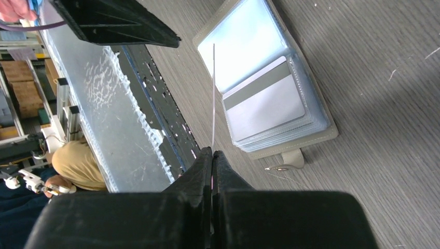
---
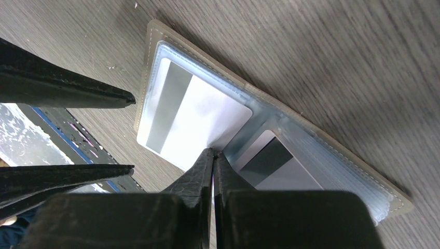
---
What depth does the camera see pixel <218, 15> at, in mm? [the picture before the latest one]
221

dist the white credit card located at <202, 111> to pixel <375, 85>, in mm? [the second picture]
81

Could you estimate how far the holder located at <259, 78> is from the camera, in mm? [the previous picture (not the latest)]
210

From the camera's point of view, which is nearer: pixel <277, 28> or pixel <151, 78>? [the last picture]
pixel <277, 28>

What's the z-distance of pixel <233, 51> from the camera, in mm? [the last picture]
109

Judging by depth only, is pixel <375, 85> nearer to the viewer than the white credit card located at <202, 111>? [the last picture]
yes

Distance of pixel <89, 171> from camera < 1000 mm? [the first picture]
yes

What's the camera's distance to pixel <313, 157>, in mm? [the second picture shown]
109

